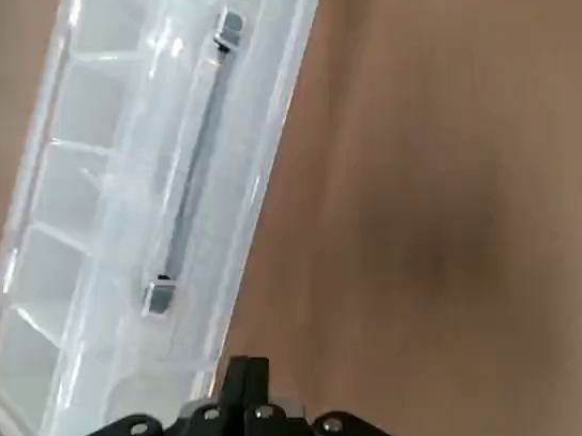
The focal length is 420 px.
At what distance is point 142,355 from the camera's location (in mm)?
193

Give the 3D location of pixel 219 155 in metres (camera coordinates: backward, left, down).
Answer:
(-0.195, 0.034, -0.029)

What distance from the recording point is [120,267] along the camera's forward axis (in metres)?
0.18

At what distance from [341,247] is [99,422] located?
15.3 cm

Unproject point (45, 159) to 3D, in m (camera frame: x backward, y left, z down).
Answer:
(-0.267, 0.162, -0.039)

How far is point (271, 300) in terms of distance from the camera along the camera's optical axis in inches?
10.28

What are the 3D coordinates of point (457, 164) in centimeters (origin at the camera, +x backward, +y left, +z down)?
(-21.3, -8.4, -2.7)

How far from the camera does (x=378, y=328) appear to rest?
0.22 metres

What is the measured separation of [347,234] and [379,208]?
24 millimetres

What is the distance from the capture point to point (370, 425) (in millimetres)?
103

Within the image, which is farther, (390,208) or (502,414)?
(390,208)

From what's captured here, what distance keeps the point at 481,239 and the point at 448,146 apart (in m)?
0.05

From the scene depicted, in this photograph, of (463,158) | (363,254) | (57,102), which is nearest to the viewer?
(463,158)

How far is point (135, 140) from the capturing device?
180 mm

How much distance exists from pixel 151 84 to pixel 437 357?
0.18 meters

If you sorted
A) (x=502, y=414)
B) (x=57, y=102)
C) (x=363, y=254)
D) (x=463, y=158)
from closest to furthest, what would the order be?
(x=502, y=414) < (x=463, y=158) < (x=363, y=254) < (x=57, y=102)

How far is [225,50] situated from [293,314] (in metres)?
0.15

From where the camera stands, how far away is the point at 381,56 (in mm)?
244

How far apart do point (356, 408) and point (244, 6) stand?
0.21 meters

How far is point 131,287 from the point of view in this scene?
0.19 meters

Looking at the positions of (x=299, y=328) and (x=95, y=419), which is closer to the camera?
(x=95, y=419)

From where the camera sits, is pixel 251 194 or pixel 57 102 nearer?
pixel 251 194

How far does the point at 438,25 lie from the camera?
229 mm
